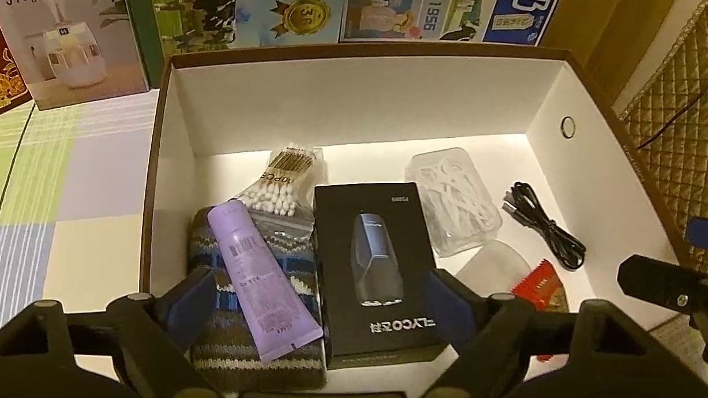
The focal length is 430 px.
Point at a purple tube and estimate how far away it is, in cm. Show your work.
Location: (280, 324)
Edges: (222, 204), (293, 349)
Apparent span = sqrt((293 - 222)**2 + (349 - 204)**2) = 161 px
Physical span ~ 11.0 cm
Depth = focal length * physical span / apparent span = 430 * 11.0 / 161 = 29.4 cm
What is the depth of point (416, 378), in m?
0.28
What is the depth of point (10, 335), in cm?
7.0
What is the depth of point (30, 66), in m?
0.35
